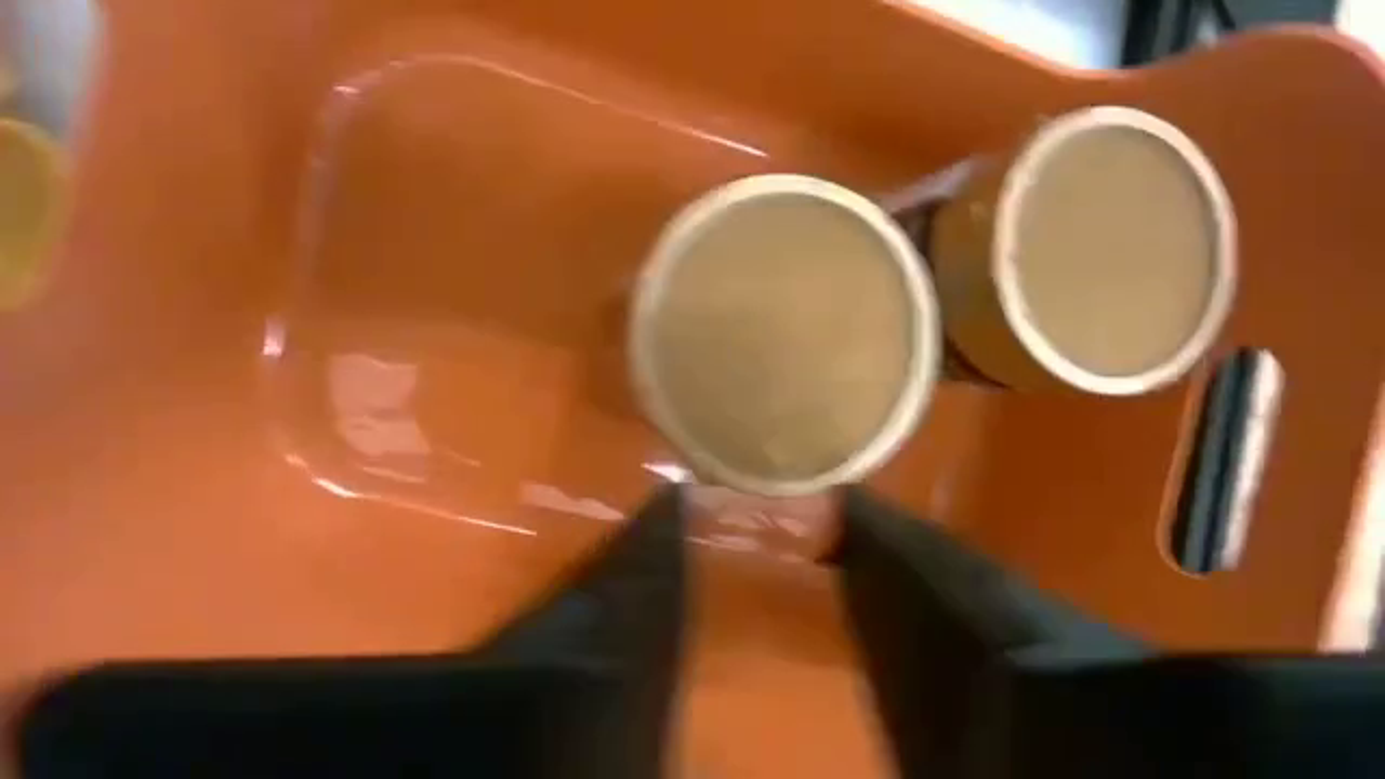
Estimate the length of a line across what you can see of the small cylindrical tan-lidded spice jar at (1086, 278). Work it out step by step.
Real size ≈ 5.7 cm
Endpoints: (1030, 135), (1132, 392)
Size in the image = √((1132 − 1030)² + (392 − 135)²) = 277 px
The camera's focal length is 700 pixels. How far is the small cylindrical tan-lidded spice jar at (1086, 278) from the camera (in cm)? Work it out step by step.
Distance from the camera = focal length × real size / size in the image = 700 × 5.7 / 277 = 14.4 cm
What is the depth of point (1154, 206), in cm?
14.5
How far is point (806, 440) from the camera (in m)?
0.13
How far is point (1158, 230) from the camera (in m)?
0.15
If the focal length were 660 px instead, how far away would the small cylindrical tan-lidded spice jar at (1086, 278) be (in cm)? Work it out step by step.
Distance from the camera = focal length × real size / size in the image = 660 × 5.7 / 277 = 13.6 cm
